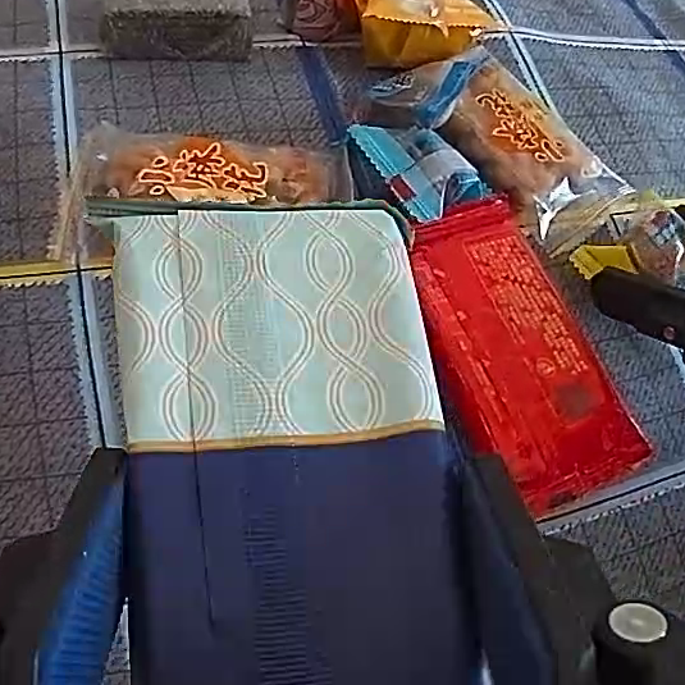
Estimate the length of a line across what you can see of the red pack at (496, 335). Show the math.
True span: about 10.5 cm
Edge pixels: (429, 222), (589, 491)
Span in pixels = sqrt((589 - 429)^2 + (491 - 222)^2) = 313 px
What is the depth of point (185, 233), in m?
0.13
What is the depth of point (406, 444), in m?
0.11
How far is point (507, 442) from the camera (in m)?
0.23
